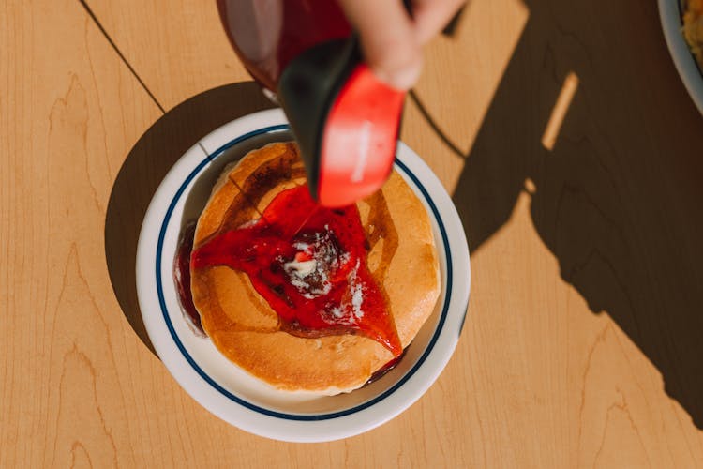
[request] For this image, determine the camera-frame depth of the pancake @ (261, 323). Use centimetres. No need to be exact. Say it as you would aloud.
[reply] Fifty centimetres
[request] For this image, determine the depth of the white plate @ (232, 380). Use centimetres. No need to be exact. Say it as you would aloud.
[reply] Fifty-two centimetres
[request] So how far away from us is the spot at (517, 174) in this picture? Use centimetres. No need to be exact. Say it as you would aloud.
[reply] Fifty-six centimetres
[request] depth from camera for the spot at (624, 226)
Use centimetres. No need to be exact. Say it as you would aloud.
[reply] Fifty-seven centimetres
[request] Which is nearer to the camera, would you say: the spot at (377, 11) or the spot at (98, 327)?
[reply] The spot at (377, 11)
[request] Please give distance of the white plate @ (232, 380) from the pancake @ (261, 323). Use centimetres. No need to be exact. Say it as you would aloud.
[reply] Four centimetres
